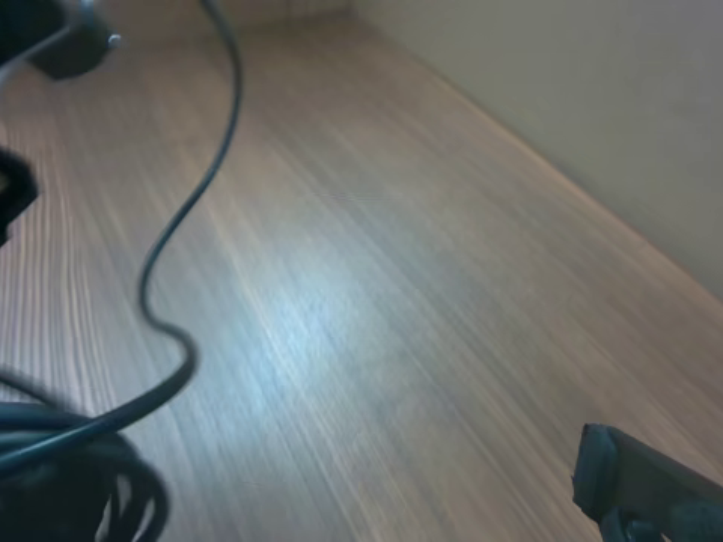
Question: Tell me if the surface at [411, 256] is nearer to the camera than 600 millimeters.
a: Yes b: No
Answer: a

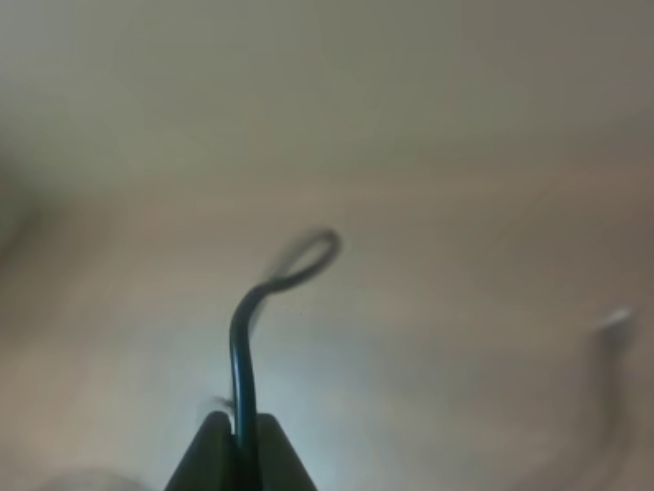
Question: Tell me if the surface at [606, 37] is nearer to the camera than 600 millimeters.
a: No b: Yes
Answer: b

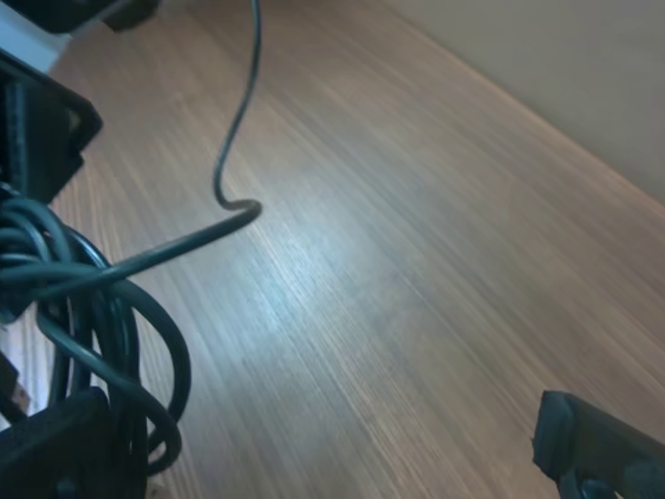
Question: Tell me if the surface at [614, 63] is nearer to the camera than 900 millimeters.
a: No b: Yes
Answer: b

